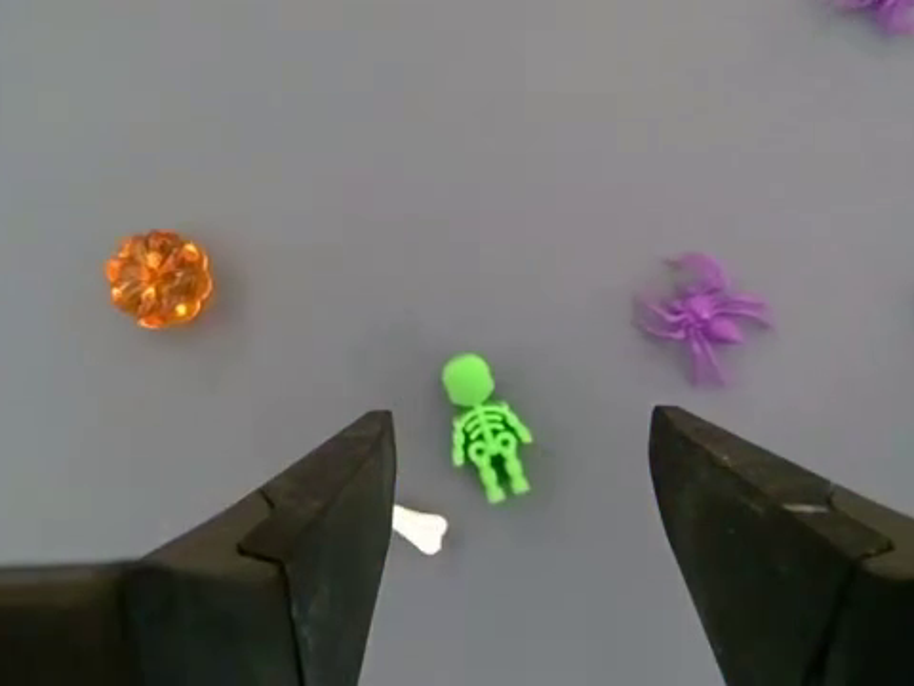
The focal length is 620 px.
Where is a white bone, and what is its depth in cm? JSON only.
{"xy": [417, 528], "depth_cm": 14.7}
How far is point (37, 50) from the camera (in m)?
0.154
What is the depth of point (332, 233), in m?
0.153
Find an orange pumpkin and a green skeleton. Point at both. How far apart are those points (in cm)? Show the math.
Orange pumpkin: at (157, 279), depth ≈ 14.5 cm
Green skeleton: at (484, 429), depth ≈ 14.2 cm
Offset in the image plane ≈ 8.5 cm
Depth offset = 14.5 − 14.2 = 0.3 cm
Distance = √(offset in the image plane² + depth offset²) = √(8.5² + 0.3²) = 8.5 cm
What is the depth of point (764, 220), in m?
0.154
